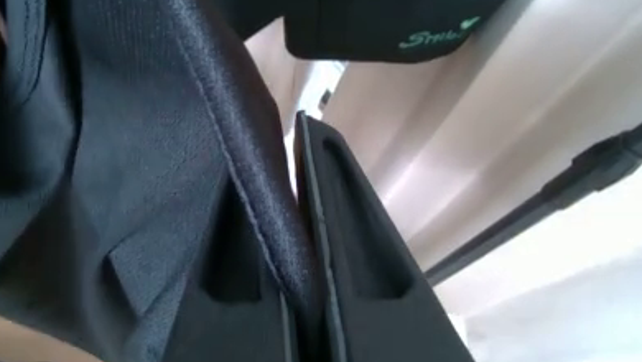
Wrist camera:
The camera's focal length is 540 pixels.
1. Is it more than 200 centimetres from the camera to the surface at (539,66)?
No
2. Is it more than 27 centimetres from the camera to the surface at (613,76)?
Yes
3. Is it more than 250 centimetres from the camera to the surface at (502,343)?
No
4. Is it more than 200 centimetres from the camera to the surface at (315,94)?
No
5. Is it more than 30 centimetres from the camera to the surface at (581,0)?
Yes
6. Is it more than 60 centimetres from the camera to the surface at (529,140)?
Yes
